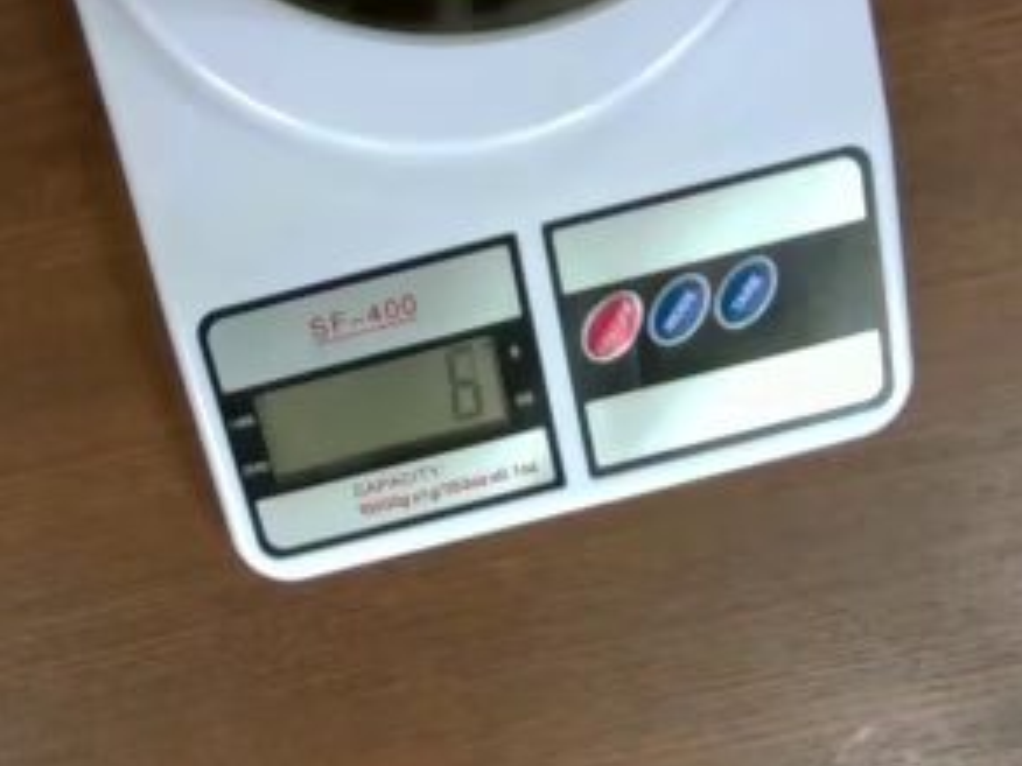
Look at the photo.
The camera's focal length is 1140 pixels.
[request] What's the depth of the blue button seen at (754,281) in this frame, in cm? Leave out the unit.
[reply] 23.8
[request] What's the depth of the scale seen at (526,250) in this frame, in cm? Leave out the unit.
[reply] 23.4
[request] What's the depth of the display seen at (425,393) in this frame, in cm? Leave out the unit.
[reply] 24.2
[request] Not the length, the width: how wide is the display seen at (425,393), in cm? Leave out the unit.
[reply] 1.9
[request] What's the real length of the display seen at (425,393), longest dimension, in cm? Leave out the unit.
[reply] 5.1
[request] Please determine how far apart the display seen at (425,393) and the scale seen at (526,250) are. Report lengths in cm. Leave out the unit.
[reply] 3.6
